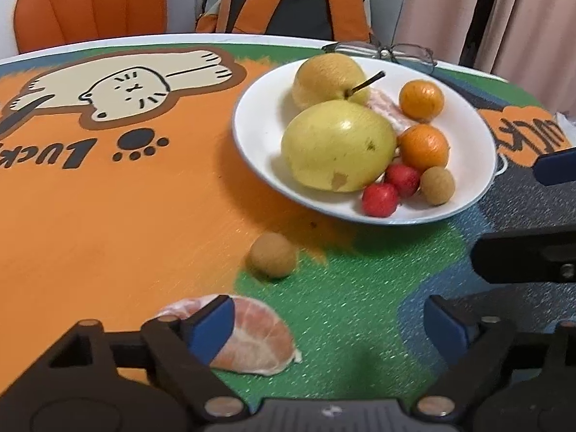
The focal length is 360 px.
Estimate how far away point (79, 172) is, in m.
0.26
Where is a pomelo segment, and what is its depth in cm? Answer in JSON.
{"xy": [256, 340], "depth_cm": 17.5}
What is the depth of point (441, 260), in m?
0.24
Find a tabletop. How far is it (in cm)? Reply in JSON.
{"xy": [91, 240], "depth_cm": 22.0}
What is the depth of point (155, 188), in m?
0.26
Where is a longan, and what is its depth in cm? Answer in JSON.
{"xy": [273, 262], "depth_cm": 20.4}
